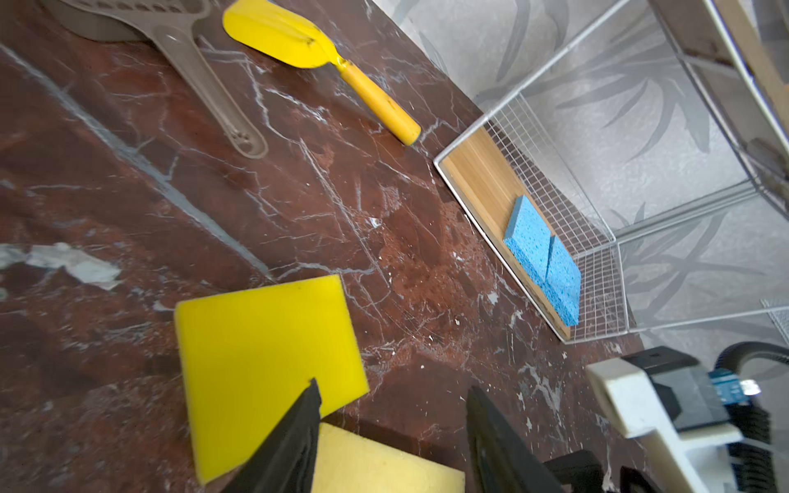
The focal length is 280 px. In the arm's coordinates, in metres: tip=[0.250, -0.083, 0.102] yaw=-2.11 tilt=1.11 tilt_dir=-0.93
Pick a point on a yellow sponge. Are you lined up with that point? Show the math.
Yellow sponge: pixel (264, 371)
Going straight down, the gripper lands at: (288, 409)
Gap right in the image ≈ -0.023 m
Gap up in the image ≈ 0.015 m
Image right, in the arm's axes = (cos(yaw), sin(yaw)) = (cos(-2.11), sin(-2.11)) = (-0.513, -0.858)
Image up, in the arm's axes = (-sin(yaw), cos(yaw)) = (0.858, -0.513)
Move = gap right × image right + gap up × image up = -0.023 × (-0.513, -0.858) + 0.015 × (0.858, -0.513) = (0.025, 0.012) m
Goal = tip + move = (0.250, -0.083) + (0.025, 0.012) = (0.275, -0.071) m
Length of the move = √(0.025² + 0.012²) = 0.028 m
Lined up (within 0.02 m)? 0.028 ≥ 0.02, so no
